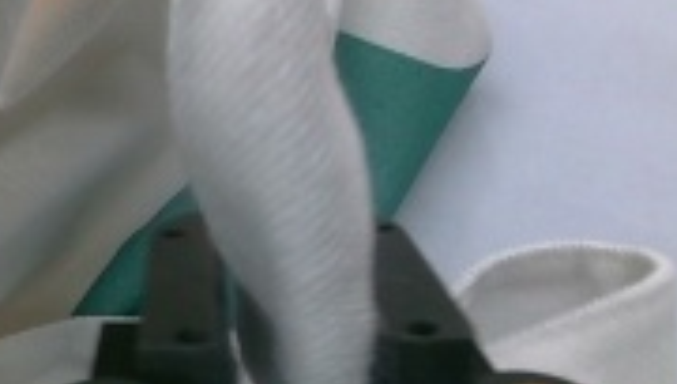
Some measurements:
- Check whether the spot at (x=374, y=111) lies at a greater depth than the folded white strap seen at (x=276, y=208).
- Yes.
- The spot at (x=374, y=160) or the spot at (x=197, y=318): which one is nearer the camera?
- Going with the spot at (x=197, y=318).
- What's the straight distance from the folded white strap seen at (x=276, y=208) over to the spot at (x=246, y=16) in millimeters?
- It's about 18 millimetres.
